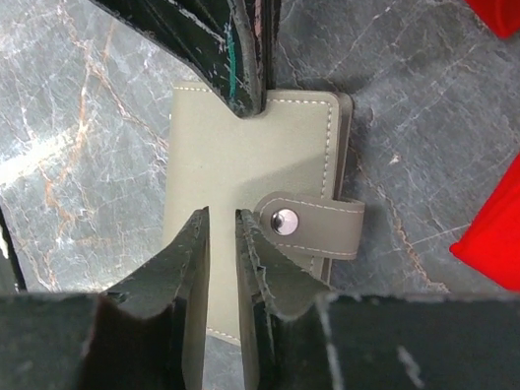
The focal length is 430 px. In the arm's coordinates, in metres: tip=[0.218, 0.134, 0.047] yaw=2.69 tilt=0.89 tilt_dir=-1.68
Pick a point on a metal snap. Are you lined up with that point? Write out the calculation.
Metal snap: at (285, 218)
Spot straight below the gripper: (259, 202)
Offset right in the image ≈ 0.020 m
Offset up in the image ≈ 0.000 m
Image right, in the arm's axes = (cos(yaw), sin(yaw)) = (cos(2.69), sin(2.69)) = (-0.900, 0.436)
Image up, in the arm's axes = (-sin(yaw), cos(yaw)) = (-0.436, -0.900)
Move = offset right * image right + offset up * image up = 0.020 * (-0.900, 0.436) + 0.000 * (-0.436, -0.900) = (-0.018, 0.009) m
Goal = tip + move = (0.218, 0.134) + (-0.018, 0.009) = (0.200, 0.143) m
Length of the move = sqrt((-0.018)^2 + 0.009^2) = 0.02012 m
Lined up (within 0.02 m)? 0.02012 >= 0.02, so no
